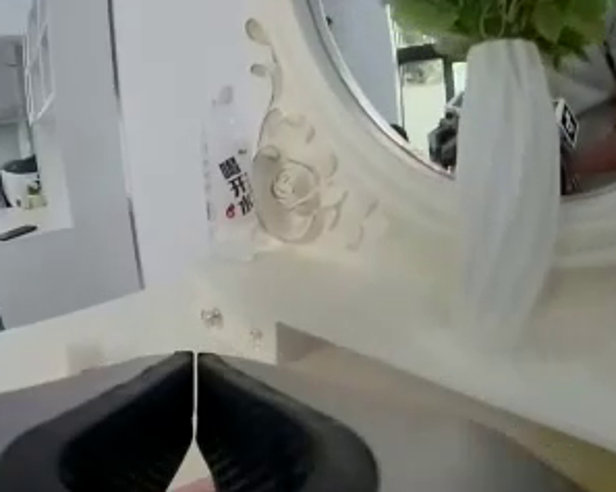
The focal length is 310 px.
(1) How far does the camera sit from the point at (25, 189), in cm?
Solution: It's 125.9 cm away.
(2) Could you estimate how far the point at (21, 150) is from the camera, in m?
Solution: The depth is 2.415 m.
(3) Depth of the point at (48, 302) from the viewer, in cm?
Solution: Close to 90.8 cm.
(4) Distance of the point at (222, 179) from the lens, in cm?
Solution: Its depth is about 34.9 cm.
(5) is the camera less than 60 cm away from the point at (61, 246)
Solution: no
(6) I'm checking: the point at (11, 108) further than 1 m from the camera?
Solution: yes
